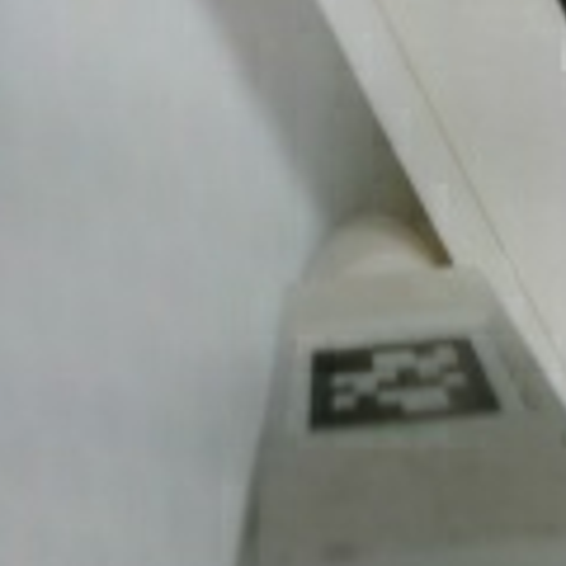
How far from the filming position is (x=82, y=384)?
15.0cm

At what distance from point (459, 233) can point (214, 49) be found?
0.05 metres

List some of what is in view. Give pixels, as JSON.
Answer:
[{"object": "upright leg", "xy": [403, 554]}]

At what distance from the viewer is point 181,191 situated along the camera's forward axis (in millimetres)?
145

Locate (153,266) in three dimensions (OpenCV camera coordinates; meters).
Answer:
(-0.024, -0.002, 0.147)

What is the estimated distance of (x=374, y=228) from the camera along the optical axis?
139 mm

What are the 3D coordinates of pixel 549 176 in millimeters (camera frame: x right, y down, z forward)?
(43, -10, 116)

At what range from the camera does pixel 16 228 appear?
0.15 m

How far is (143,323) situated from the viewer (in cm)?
14.8

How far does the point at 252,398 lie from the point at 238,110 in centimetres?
3.2

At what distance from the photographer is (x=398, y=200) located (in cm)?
14.4

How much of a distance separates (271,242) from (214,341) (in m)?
0.02

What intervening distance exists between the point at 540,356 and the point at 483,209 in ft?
0.06

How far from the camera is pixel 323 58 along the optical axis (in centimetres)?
14.1

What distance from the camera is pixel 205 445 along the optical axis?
150 millimetres
